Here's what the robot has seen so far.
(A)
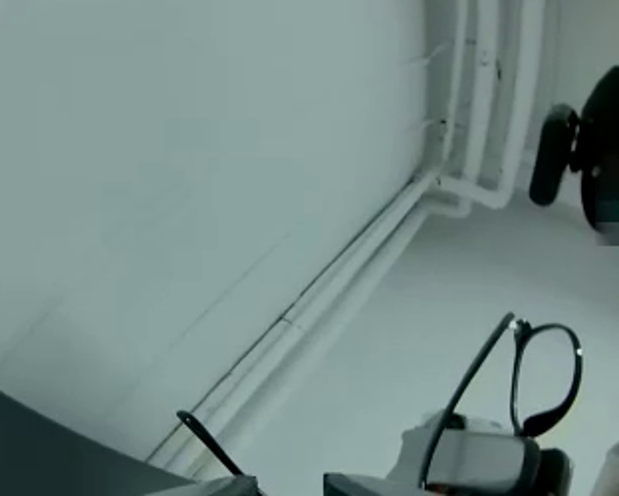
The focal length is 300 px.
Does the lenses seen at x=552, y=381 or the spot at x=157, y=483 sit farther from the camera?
lenses seen at x=552, y=381
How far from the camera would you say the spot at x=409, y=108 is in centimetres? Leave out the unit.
142.1
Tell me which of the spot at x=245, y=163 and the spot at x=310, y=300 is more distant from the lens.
spot at x=310, y=300
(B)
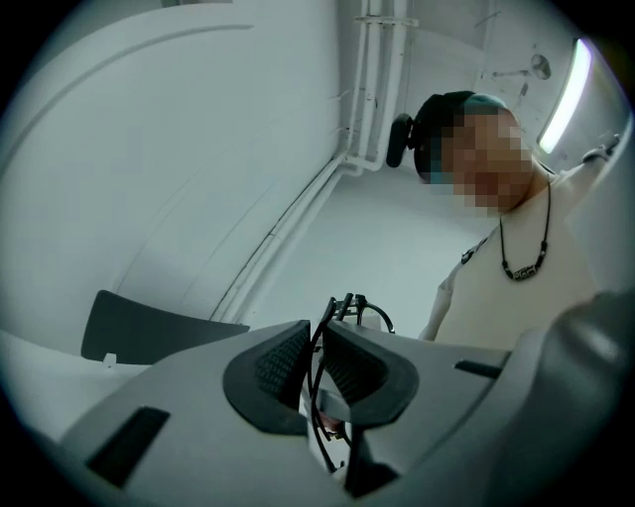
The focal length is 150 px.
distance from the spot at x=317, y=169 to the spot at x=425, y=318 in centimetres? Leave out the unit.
146.5
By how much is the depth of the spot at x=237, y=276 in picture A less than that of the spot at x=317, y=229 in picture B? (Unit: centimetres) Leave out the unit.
44.3
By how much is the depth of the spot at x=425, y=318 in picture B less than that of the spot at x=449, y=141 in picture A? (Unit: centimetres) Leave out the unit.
79.7
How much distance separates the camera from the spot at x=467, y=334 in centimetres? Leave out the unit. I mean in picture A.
109.2
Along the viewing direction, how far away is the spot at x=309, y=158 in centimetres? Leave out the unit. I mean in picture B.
105.7
